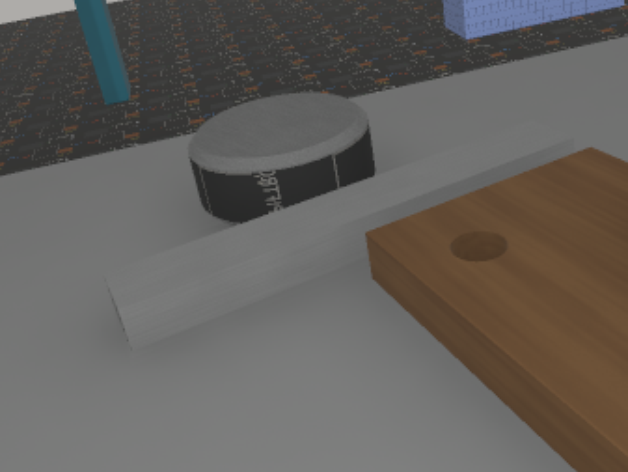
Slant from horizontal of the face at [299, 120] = 0°
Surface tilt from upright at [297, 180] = 0°
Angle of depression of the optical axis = 29°
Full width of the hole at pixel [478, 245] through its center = 0.020 metres
